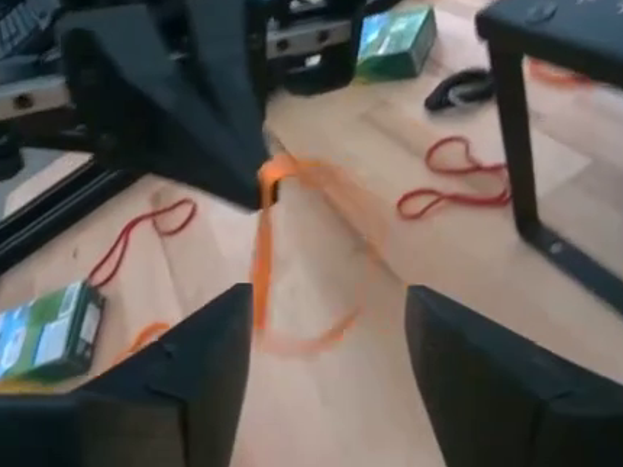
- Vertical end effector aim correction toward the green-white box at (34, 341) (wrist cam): down
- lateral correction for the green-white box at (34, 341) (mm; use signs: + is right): -207
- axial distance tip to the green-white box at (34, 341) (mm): 202
